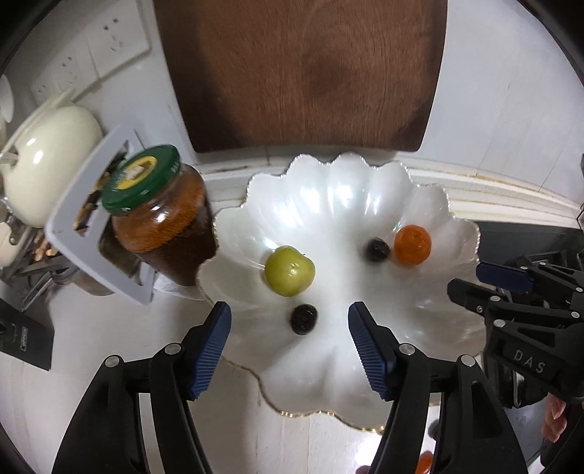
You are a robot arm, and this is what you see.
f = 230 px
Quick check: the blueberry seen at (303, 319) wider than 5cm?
no
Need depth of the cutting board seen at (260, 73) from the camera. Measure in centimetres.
16.0cm
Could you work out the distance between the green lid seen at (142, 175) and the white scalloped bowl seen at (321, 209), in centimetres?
20.4cm
